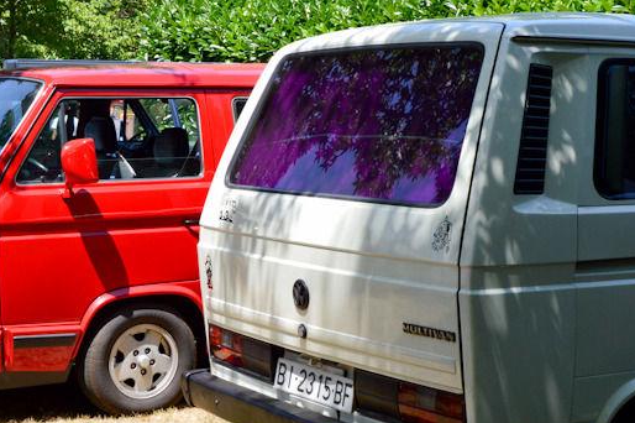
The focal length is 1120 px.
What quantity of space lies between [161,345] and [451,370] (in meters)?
3.87

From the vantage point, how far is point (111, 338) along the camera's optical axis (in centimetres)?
716

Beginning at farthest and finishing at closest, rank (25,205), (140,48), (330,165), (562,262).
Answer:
1. (140,48)
2. (25,205)
3. (330,165)
4. (562,262)

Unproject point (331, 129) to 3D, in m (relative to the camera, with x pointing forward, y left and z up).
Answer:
(4.79, -0.06, 0.35)

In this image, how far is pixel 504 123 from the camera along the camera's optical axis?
13.0 ft

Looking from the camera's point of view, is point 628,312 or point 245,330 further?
point 245,330

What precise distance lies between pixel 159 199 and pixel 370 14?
4186 mm

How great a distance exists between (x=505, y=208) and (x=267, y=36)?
841cm

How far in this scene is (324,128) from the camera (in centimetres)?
485

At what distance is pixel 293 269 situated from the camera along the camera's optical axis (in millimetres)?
4629

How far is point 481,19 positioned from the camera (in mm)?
4412

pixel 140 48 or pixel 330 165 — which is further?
pixel 140 48

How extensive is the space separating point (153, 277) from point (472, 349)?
3.75 metres

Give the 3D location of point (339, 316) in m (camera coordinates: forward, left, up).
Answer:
(4.37, -0.09, -0.41)

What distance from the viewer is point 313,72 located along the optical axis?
5.07 metres

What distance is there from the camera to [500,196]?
154 inches

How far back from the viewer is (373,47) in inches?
186

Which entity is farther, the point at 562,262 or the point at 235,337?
the point at 235,337

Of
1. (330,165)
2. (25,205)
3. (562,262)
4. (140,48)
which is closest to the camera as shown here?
(562,262)

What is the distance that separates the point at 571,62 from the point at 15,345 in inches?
161

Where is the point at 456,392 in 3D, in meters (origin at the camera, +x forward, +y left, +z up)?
(3.91, -0.49, -0.64)

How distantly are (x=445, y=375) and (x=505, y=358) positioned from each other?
22 cm

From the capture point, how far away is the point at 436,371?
3.96m
